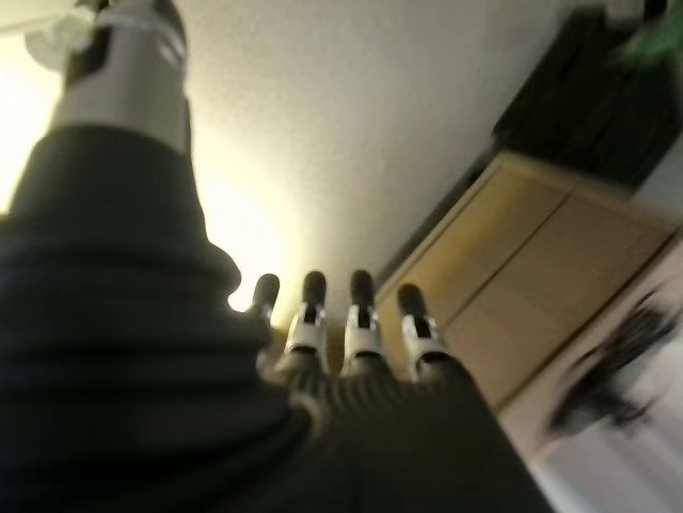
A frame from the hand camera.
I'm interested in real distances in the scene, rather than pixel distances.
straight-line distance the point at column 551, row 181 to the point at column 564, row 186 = 2.2 cm
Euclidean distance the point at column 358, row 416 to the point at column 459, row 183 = 75.3 cm
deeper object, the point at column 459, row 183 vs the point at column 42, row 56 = the point at column 459, row 183
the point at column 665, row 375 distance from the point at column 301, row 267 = 75.0 cm
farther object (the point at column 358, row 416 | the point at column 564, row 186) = the point at column 564, row 186
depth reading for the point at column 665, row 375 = 60.4 cm
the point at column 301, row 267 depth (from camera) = 66.1 cm
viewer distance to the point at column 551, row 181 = 52.3 cm
